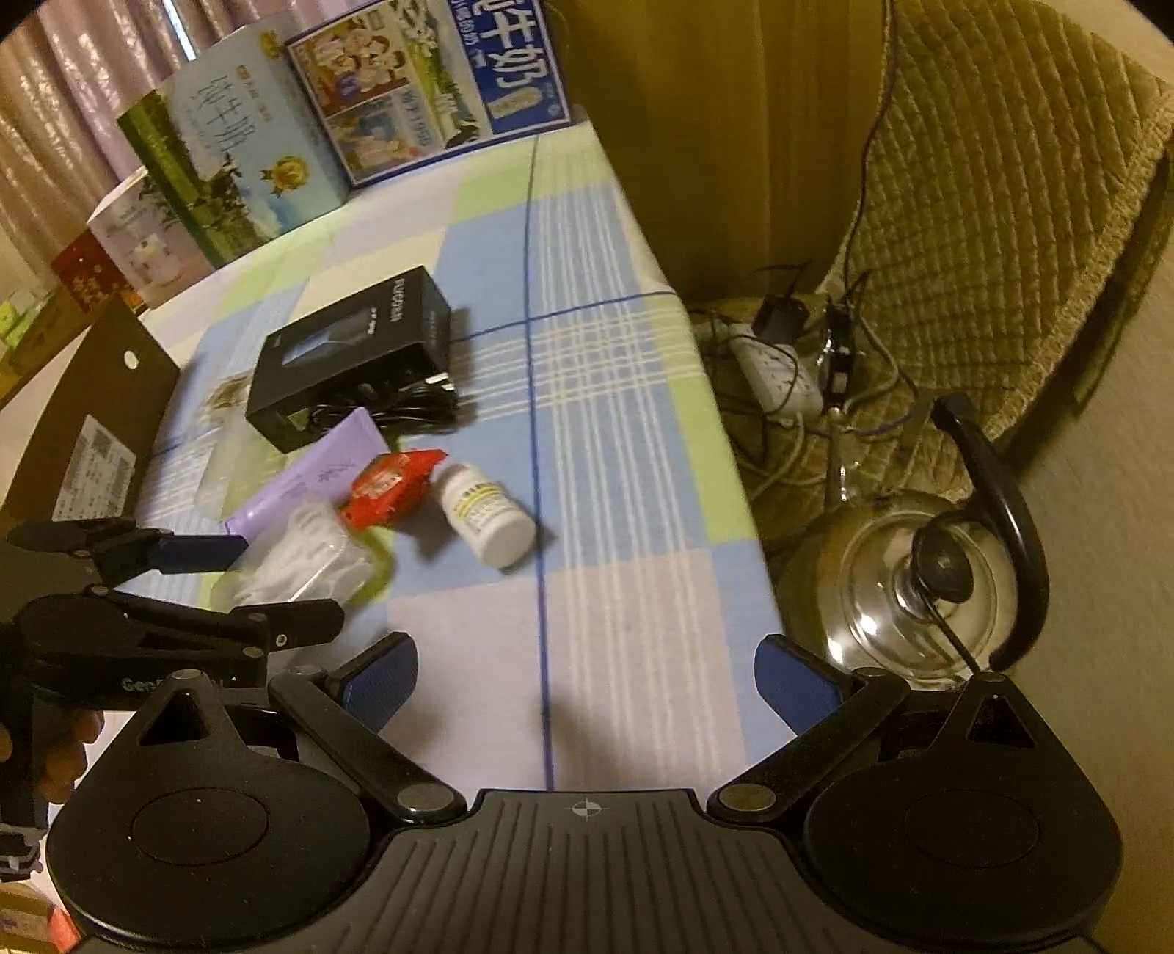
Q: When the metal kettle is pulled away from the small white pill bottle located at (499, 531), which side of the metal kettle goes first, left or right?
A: Right
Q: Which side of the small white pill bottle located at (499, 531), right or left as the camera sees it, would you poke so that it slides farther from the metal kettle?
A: Right
